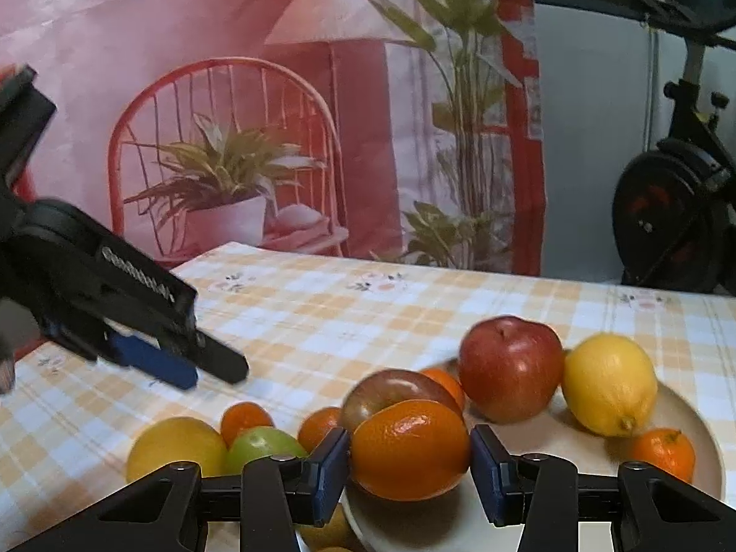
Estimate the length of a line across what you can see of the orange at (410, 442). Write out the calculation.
True size ≈ 3.0 cm
Opposite edges: (410, 400), (410, 500)
Size in pixels = 500 − 400 = 100 px
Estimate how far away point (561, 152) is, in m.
1.379
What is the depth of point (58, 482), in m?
0.239
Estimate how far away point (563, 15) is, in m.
1.167
